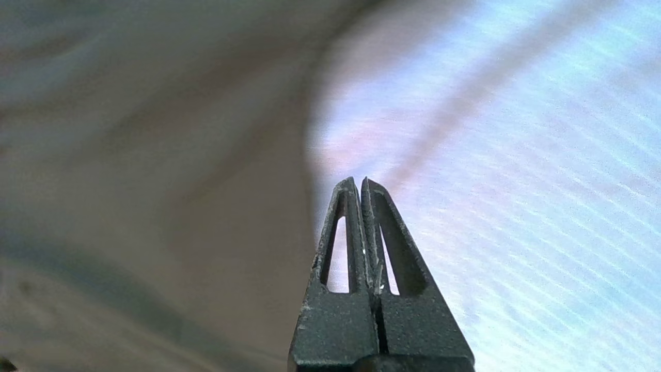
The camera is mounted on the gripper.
point (140, 285) depth value: 0.233 m
point (290, 106) z distance from camera: 0.164 m
camera-nearest of point (356, 54) and point (154, 186): Point (356, 54)
